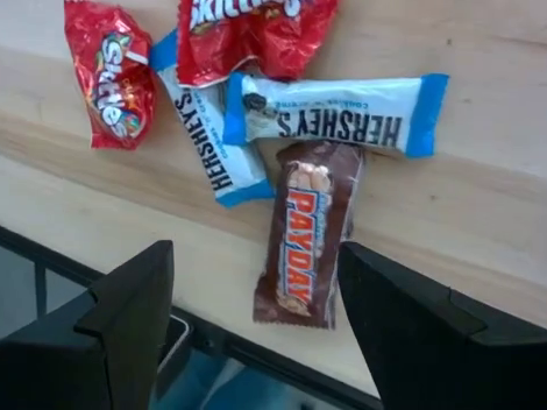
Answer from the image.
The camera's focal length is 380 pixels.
Determine the axial distance between the fingertips and the PayDay bar at (307, 231).
6 centimeters.
Check whether the PayDay bar at (307, 231) lies right of the TCP. Yes or no?
Yes.
